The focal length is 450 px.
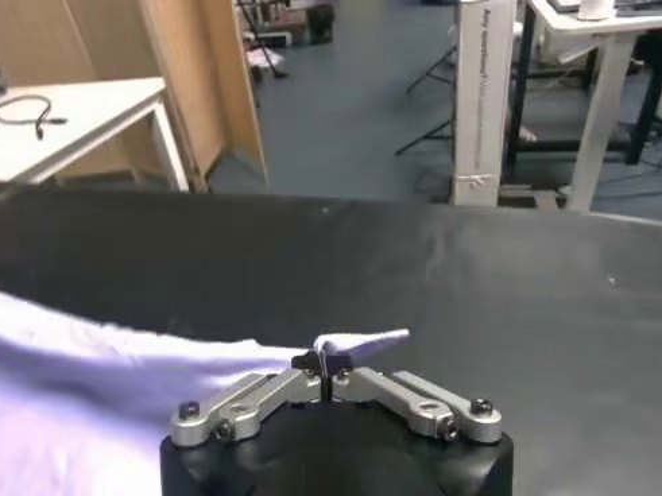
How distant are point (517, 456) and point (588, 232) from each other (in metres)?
0.257

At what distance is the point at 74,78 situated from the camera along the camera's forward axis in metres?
2.131

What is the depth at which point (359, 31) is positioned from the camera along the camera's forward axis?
193.88 inches

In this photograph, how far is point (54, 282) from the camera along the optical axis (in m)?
0.477

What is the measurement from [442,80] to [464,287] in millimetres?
3208

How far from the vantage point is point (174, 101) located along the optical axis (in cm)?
199.0

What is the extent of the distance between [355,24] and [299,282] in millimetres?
5440

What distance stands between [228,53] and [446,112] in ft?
4.603

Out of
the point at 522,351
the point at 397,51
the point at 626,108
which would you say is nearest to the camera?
the point at 522,351

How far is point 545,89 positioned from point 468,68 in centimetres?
218.6

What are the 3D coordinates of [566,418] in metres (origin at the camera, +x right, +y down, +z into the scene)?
(0.153, 0.111, 0.297)

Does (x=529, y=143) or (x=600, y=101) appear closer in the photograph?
(x=600, y=101)

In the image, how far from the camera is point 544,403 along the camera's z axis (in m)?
0.307

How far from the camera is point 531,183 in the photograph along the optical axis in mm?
2044

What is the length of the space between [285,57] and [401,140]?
2433 mm

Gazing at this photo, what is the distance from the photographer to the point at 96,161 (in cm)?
241.7

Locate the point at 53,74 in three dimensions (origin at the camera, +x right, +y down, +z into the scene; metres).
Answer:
(-1.397, -0.872, 2.134)

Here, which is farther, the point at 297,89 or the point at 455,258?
the point at 297,89

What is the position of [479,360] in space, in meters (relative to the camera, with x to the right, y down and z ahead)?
(0.111, 0.085, 0.340)

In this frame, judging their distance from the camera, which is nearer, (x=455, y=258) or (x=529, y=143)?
(x=455, y=258)

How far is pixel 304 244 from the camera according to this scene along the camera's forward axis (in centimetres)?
48.1

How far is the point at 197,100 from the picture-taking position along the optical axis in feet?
7.108

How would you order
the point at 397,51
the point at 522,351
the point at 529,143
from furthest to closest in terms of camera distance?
1. the point at 397,51
2. the point at 529,143
3. the point at 522,351
